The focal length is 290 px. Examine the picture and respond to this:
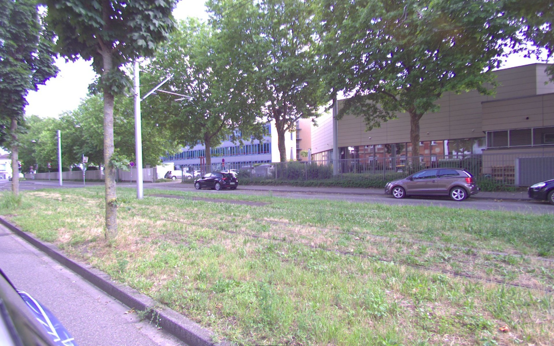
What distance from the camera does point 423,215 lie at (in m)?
7.98

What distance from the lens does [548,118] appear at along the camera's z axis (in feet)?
52.4

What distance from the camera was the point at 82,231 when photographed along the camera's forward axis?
7.12 metres

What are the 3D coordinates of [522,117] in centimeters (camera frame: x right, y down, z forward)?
(1443, -306, 1664)

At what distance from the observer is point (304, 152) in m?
50.5

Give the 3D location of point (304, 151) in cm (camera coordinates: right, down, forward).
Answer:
(695, -437, 6206)

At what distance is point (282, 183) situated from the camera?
79.2 feet

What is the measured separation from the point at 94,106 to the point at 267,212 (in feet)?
121

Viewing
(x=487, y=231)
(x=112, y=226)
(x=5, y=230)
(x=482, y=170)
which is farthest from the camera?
(x=482, y=170)

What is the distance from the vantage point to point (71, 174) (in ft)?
199

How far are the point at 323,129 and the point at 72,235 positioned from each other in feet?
99.9

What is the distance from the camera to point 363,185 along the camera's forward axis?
1939cm

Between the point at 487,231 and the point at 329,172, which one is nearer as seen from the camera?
the point at 487,231

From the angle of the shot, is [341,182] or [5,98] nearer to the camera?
[5,98]

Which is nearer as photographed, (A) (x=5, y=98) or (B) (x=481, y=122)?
(A) (x=5, y=98)

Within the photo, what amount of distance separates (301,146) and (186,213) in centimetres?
5408

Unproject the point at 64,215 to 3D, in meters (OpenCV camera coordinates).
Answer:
(-7.11, 1.46, 9.82)

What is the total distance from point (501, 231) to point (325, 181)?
1621cm

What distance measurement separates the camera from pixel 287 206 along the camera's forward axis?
414 inches

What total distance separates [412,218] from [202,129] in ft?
79.2

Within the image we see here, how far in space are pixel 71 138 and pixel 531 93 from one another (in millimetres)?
55767

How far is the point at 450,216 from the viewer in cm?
771

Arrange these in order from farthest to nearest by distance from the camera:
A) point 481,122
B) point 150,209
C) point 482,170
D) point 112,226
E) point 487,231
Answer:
point 481,122
point 482,170
point 150,209
point 112,226
point 487,231
